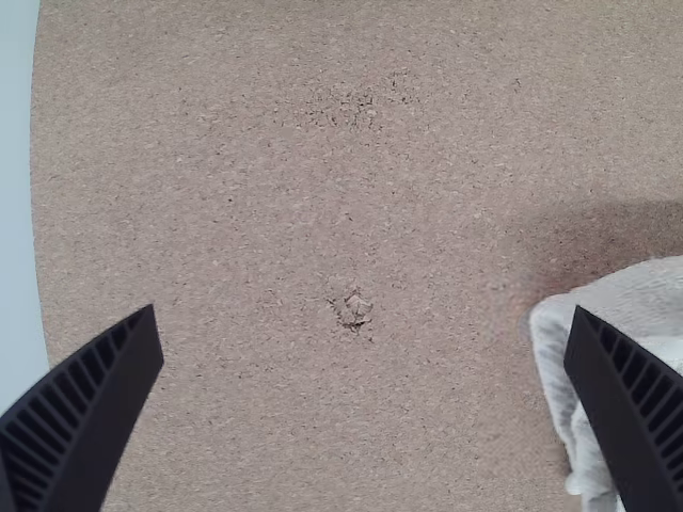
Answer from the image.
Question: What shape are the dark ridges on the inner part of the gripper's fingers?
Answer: They are straight, parallel bars.

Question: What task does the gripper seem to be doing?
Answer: Handling a white cloth

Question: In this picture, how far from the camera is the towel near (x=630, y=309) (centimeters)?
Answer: 19.4

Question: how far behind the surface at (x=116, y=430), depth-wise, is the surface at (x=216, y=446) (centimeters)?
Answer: 9.8

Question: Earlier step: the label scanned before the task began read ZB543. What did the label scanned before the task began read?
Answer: The label read ZB543.

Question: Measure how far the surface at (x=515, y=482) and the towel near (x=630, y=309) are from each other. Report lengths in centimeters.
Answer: 7.8

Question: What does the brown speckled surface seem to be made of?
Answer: Particle board or a similar pressed material

